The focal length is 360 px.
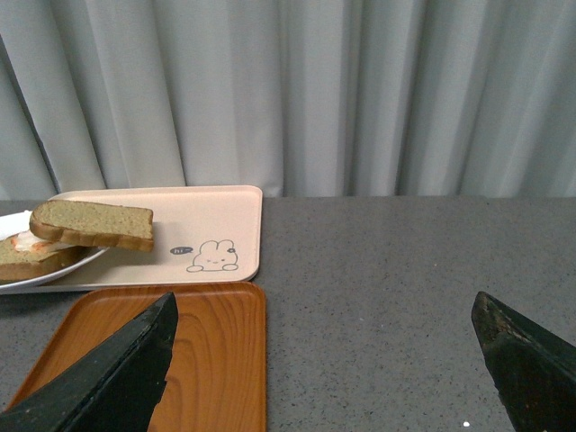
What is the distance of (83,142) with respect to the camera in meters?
0.597

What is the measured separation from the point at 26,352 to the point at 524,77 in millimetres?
761

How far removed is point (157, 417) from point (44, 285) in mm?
260

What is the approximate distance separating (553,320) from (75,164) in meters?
0.727

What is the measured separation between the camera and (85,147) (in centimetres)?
60.4

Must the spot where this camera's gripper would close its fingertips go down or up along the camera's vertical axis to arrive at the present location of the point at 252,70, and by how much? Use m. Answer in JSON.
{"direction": "up", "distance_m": 0.250}

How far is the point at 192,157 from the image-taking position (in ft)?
2.066

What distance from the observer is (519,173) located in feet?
2.078

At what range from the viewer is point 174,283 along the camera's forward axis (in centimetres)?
43.6

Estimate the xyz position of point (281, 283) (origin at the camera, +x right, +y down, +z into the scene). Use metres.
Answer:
(-0.009, 0.081, 0.455)

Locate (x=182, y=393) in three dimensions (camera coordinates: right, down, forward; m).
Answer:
(-0.097, 0.158, 0.325)

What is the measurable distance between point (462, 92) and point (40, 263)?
0.634m

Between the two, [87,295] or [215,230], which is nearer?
[87,295]

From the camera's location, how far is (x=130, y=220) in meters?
0.487

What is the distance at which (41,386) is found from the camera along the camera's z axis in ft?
1.098

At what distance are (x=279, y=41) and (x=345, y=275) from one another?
0.361 metres

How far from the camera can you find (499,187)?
0.647 m

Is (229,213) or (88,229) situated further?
(229,213)

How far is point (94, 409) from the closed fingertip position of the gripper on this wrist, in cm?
5.7

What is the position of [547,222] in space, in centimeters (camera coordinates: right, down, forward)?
(41.9, 0.4, 57.4)

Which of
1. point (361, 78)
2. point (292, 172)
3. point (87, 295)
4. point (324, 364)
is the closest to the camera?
point (324, 364)

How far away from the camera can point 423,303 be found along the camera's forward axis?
42.3 centimetres

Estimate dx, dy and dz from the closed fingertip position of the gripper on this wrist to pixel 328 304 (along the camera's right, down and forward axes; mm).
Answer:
(39, 77, 322)

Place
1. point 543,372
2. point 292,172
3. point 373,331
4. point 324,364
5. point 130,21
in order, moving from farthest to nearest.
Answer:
1. point 292,172
2. point 130,21
3. point 373,331
4. point 324,364
5. point 543,372

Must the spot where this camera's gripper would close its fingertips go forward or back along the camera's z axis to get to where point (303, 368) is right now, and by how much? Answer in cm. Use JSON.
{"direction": "forward", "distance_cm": 24.9}

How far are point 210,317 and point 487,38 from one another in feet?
1.818

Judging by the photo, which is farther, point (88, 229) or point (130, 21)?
point (130, 21)
